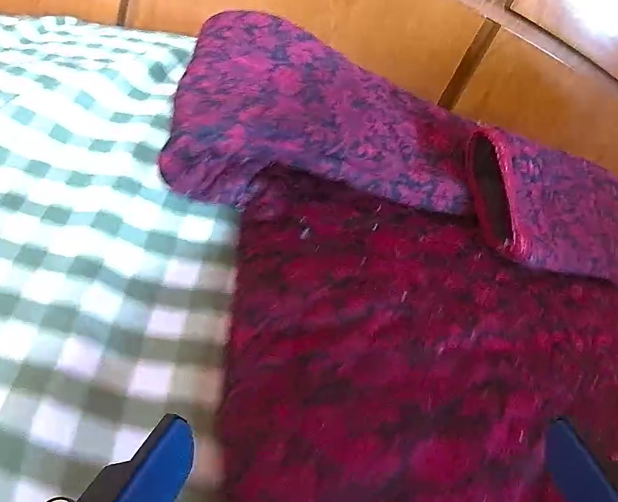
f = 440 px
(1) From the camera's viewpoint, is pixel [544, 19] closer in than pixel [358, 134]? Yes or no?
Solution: No.
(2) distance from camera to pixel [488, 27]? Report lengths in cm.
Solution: 40.9 centimeters.
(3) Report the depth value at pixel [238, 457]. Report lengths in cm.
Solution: 12.4 centimeters.
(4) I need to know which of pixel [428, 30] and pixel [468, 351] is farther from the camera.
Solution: Pixel [428, 30].
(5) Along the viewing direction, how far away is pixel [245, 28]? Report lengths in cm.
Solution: 28.1 centimeters.
